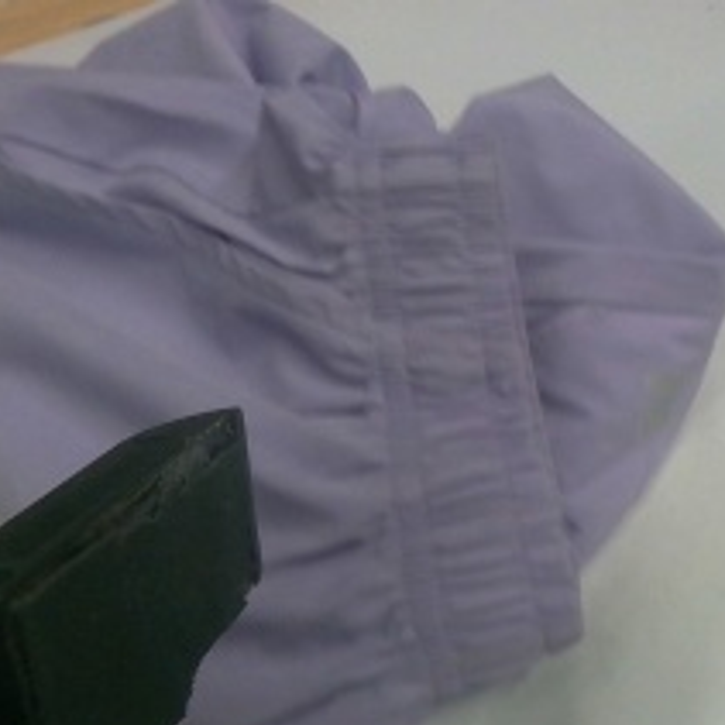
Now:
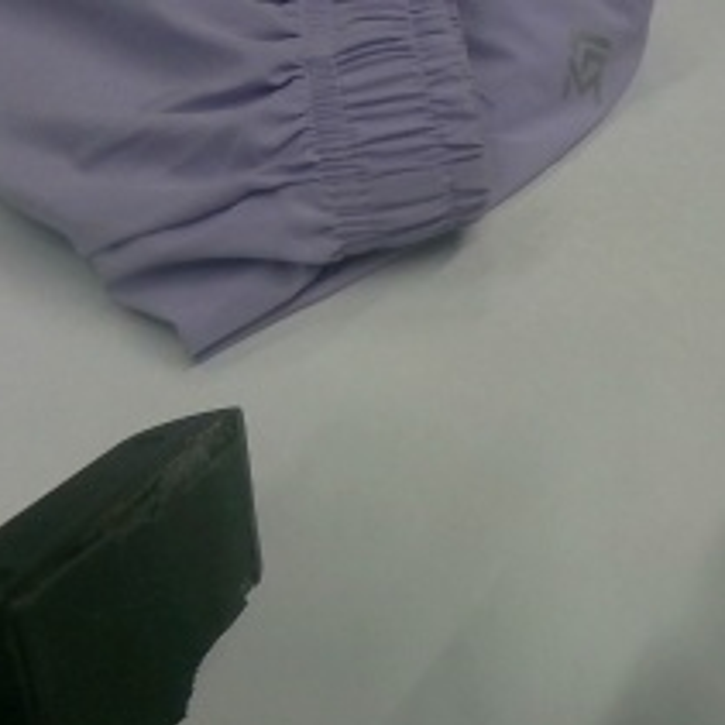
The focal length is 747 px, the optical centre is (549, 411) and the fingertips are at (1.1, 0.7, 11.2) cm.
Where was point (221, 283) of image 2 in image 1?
out of view
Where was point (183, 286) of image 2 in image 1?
out of view
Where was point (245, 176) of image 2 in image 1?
[344, 667]
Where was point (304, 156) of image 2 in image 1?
[401, 636]
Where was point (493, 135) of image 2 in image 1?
[569, 498]
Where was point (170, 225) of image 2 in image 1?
[268, 720]
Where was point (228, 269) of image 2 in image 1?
out of view
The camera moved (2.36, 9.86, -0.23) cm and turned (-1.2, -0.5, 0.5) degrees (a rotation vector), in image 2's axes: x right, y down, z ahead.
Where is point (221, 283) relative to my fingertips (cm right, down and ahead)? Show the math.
Match in image 1: out of view, so can't triangulate
Estimated depth ≈ 15.8 cm
Right of the camera = (x - centre x) * depth / focal length = (221 - 549) * 15.8 / 747 = -6.9 cm
Down from the camera = (y - centre y) * depth / focal length = (283 - 411) * 15.8 / 747 = -2.7 cm
From the fingertips = (right, down, depth) - fingertips = (-6.9, -2.7, 15.8) - (1.1, 0.7, 11.2) = (-8.0, -3.4, 4.6) cm
Between the fingers? no
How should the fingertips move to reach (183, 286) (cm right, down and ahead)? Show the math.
Match in image 1: out of view, so can't triangulate
Estimated depth ≈ 15.7 cm
Right of the camera = (x - centre x) * depth / focal length = (183 - 549) * 15.7 / 747 = -7.7 cm
Down from the camera = (y - centre y) * depth / focal length = (286 - 411) * 15.7 / 747 = -2.6 cm
From the fingertips = (right, down, depth) - fingertips = (-7.7, -2.6, 15.7) - (1.1, 0.7, 11.2) = (-8.8, -3.3, 4.5) cm
Between the fingers? no
